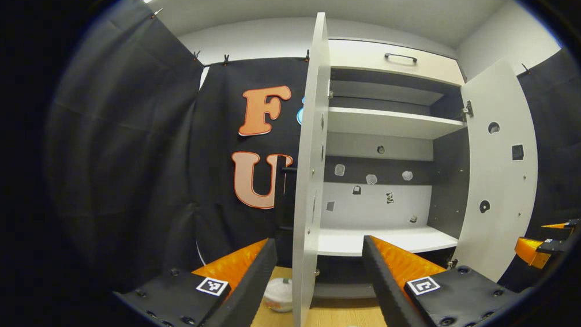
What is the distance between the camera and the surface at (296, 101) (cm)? Approximately 94.7 centimeters
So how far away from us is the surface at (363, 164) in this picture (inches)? Approximately 28.7 inches
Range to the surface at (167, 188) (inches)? Approximately 35.0 inches
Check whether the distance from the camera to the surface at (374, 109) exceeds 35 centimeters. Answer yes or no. Yes
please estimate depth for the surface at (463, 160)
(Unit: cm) Approximately 41.1 centimeters
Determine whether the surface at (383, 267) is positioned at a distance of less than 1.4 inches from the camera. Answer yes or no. No
